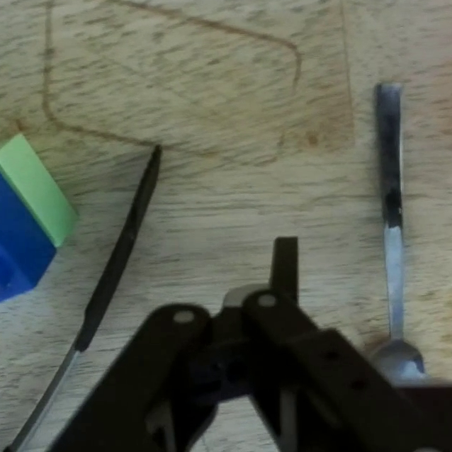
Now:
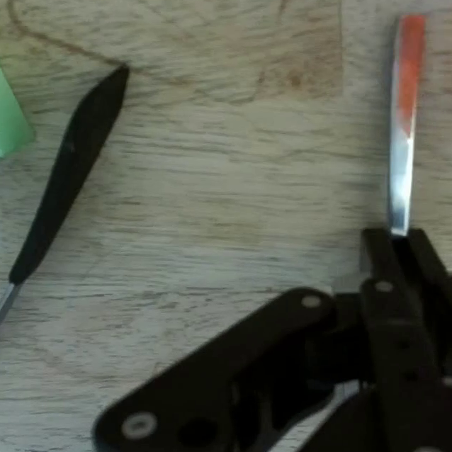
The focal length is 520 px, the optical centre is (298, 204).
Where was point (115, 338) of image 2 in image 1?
hidden
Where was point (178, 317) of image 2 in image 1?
hidden
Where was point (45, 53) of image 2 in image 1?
[82, 143]
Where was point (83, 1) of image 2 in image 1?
[114, 94]
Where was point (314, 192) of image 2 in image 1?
[336, 230]
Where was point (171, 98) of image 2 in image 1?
[202, 167]
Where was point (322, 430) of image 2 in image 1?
on the gripper
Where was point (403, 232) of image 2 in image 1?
moved
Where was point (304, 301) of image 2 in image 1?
on the gripper
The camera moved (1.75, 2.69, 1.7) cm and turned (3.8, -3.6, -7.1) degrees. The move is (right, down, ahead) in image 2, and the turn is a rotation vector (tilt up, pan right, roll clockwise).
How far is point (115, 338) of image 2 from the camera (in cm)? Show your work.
Match in image 1: hidden, so can't triangulate
Depth ≈ 18.4 cm
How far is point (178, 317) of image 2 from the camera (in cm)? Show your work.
Match in image 1: hidden, so can't triangulate
Depth ≈ 18.0 cm
